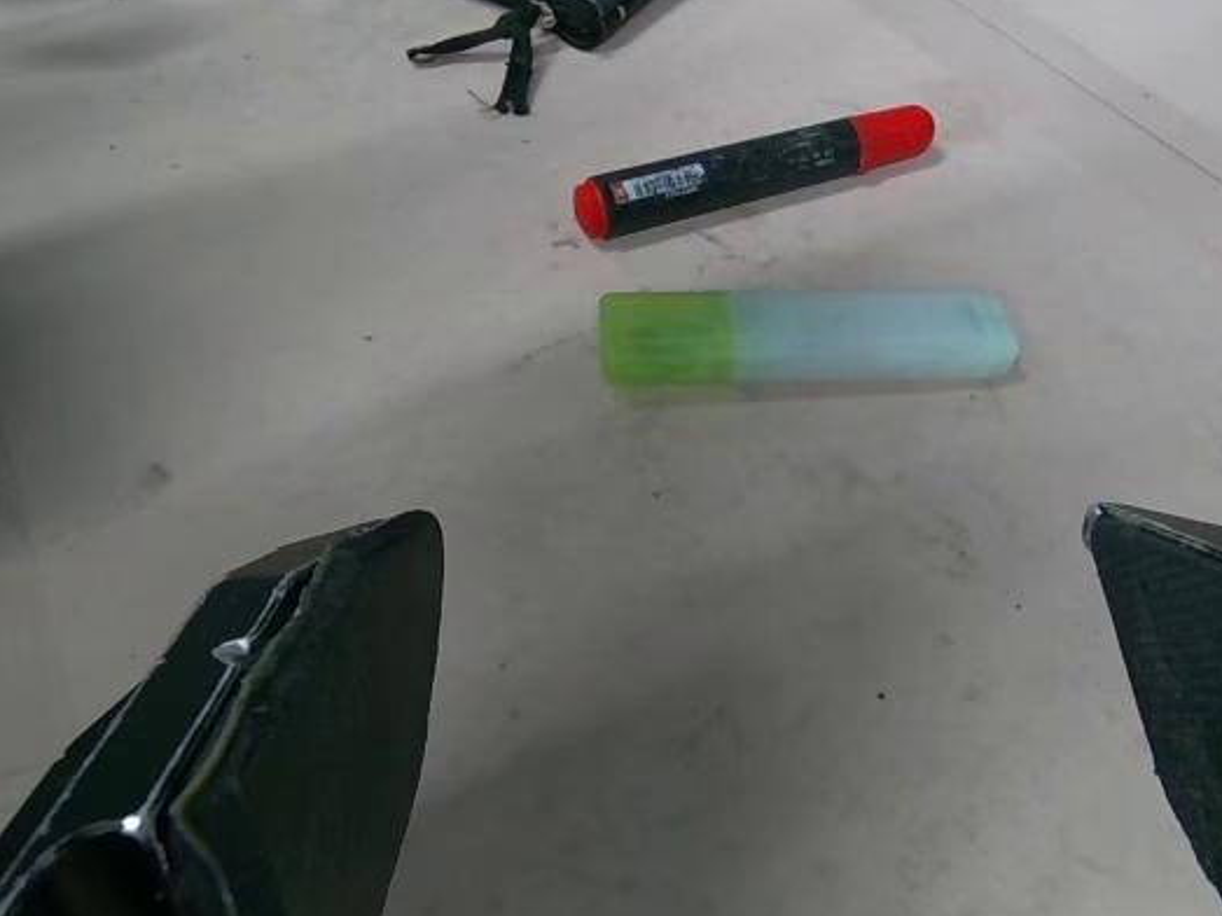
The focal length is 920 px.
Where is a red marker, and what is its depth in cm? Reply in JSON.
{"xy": [620, 204], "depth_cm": 25.4}
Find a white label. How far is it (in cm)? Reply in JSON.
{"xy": [667, 183], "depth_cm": 25.9}
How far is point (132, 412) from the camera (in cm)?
21.6
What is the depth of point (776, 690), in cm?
18.1
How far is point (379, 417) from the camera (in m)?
0.219
